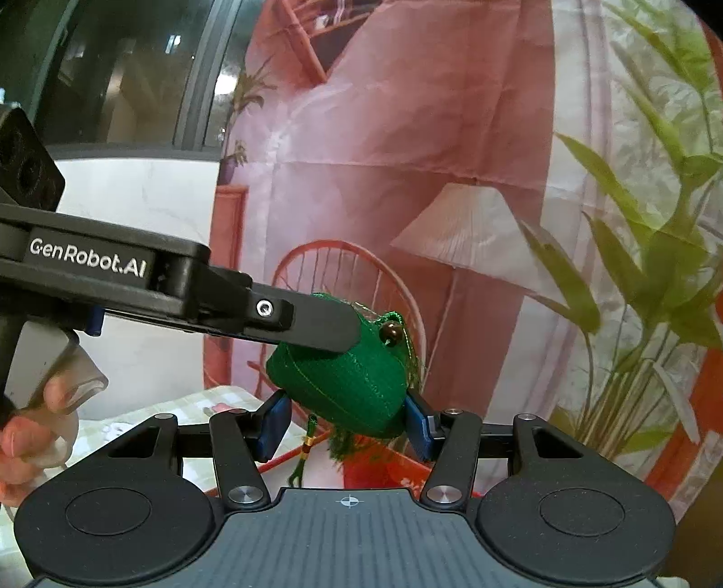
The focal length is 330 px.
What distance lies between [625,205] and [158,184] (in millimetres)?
1215

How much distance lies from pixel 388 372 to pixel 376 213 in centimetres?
47.8

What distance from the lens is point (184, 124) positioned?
1.049 metres

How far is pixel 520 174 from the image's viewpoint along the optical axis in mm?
388

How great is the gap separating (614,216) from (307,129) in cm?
60.5

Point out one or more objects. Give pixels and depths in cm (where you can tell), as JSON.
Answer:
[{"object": "desk", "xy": [199, 407], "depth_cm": 56.7}, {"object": "brown bead", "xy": [391, 334]}, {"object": "green cushion-like ball", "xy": [344, 385], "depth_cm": 12.2}, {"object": "gold band", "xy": [304, 457]}]

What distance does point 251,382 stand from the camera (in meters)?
0.895

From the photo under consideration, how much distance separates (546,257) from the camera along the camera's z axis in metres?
0.384

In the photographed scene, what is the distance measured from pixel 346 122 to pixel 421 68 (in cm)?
18.5

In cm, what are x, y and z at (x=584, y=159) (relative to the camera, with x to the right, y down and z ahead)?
(31.2, -20.2, 32.2)

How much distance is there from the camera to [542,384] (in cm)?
40.3

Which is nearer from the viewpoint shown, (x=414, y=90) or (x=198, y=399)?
(x=414, y=90)

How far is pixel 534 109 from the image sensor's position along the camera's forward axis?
35.1 cm

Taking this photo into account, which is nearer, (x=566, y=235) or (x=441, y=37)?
(x=566, y=235)

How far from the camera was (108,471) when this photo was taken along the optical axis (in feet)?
0.174

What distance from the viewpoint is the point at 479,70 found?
38.9 cm

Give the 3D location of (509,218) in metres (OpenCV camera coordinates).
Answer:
(0.225, -0.132, 0.411)

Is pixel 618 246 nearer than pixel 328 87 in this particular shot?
Yes
